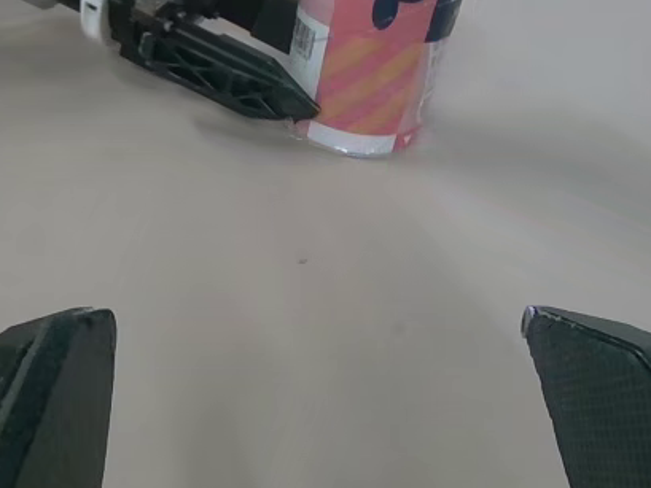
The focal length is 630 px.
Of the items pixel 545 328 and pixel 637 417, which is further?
pixel 545 328

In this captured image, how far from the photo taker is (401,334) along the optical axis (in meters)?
0.200

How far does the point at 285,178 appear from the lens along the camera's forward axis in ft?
0.845

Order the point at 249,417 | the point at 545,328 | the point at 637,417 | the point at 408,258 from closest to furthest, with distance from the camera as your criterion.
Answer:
the point at 637,417
the point at 545,328
the point at 249,417
the point at 408,258

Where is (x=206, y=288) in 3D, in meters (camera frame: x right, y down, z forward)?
(-0.039, 0.014, 0.197)

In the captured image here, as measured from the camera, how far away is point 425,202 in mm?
268

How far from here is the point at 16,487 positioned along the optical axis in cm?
5.4

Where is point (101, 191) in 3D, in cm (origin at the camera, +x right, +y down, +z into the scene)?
(-8.4, -2.0, 22.5)

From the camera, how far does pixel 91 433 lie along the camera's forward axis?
79 millimetres

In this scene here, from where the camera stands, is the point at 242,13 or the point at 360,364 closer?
the point at 360,364

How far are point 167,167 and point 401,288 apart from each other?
10.4cm

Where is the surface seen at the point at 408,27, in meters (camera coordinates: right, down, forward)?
(0.033, -0.087, 0.258)

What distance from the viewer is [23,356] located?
67mm

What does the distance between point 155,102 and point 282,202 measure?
8.8 cm

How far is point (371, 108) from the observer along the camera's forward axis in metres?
0.279

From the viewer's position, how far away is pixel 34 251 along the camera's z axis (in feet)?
0.633

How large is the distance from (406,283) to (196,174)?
0.093 metres

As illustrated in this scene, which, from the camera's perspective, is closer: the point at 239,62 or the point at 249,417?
the point at 249,417

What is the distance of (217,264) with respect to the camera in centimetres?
20.8

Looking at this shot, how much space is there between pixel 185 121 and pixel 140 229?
81 millimetres

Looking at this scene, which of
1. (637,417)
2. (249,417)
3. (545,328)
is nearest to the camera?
(637,417)

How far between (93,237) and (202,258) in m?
0.038

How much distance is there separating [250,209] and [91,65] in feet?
0.424
